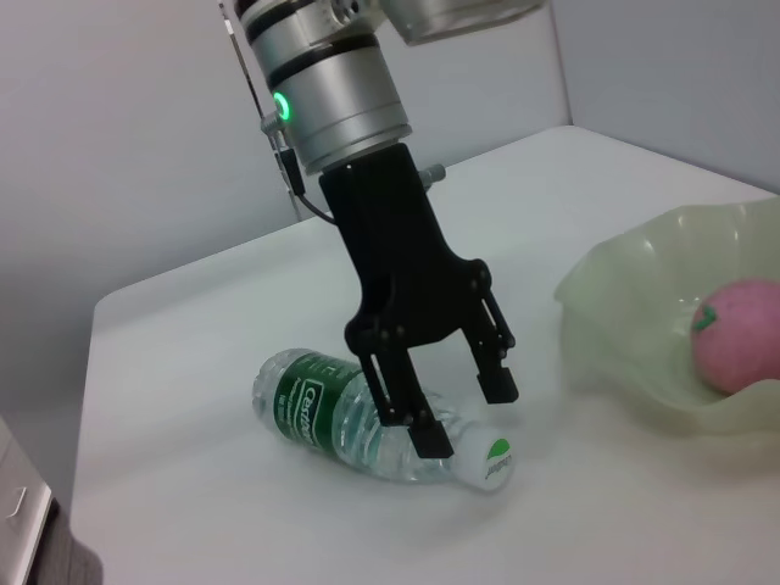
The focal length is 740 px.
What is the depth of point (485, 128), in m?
0.897
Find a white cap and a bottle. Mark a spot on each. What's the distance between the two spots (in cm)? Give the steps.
White cap: pixel (483, 463), depth ≈ 38.0 cm
Bottle: pixel (312, 399), depth ≈ 44.1 cm
Offset across the image ≈ 9.8 cm
Depth offset = 44.1 − 38.0 = 6.1 cm
Distance = √(offset across the image² + depth offset²) = √(9.8² + 6.1²) = 11.5 cm
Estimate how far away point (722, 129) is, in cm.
65.7
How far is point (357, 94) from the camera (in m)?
0.339
